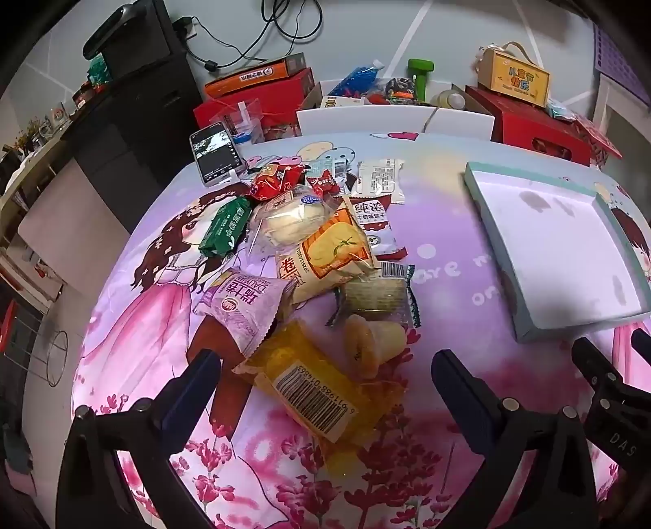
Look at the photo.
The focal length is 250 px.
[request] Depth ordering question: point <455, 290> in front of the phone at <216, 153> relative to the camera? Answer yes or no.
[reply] Yes
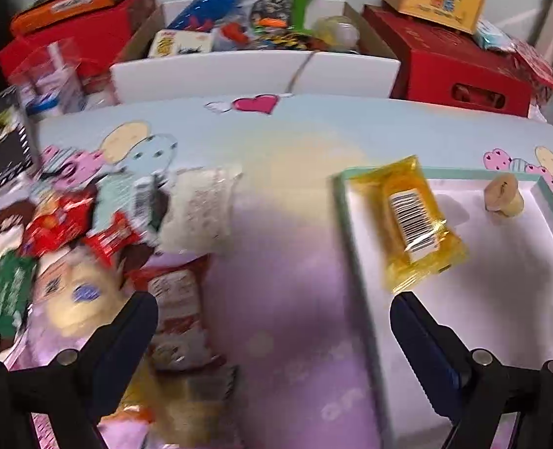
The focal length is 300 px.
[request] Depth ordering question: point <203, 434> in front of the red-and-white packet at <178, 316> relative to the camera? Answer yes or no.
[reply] Yes
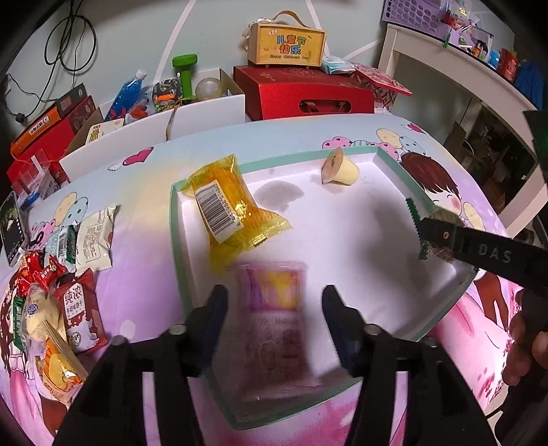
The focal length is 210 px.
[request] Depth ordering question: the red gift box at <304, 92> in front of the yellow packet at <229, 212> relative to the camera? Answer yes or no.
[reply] No
